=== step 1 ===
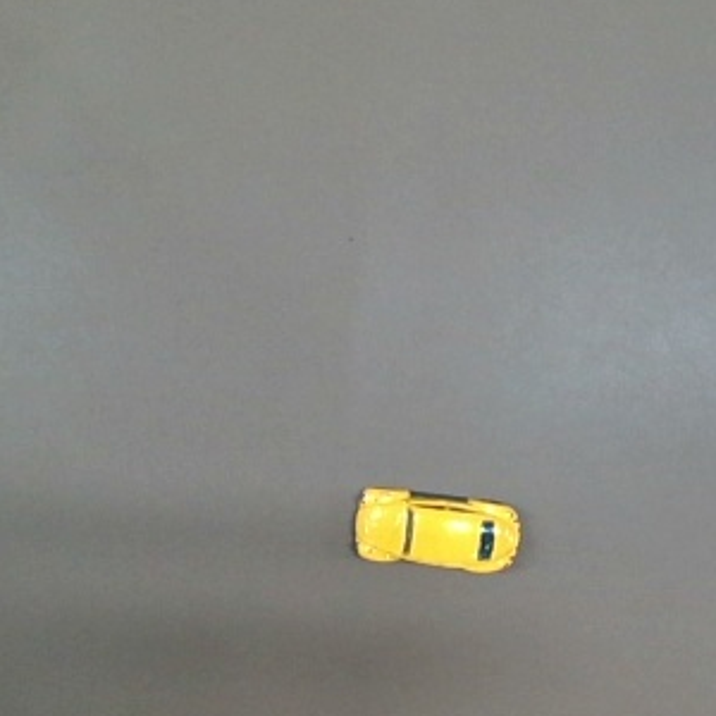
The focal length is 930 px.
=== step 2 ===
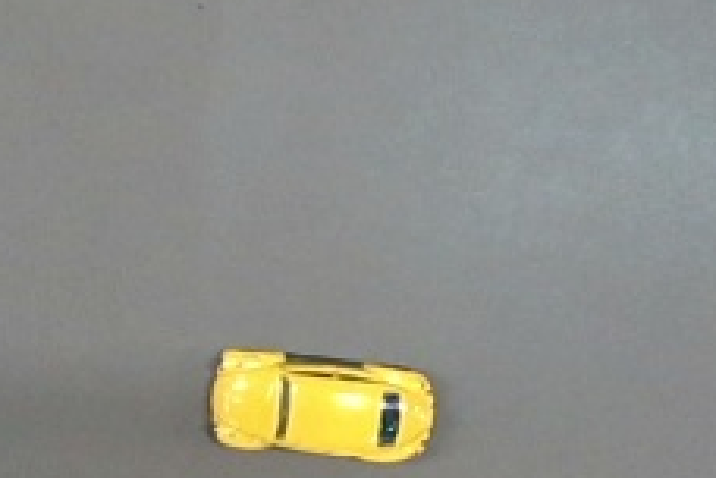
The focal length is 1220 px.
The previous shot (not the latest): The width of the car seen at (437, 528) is 4 cm.
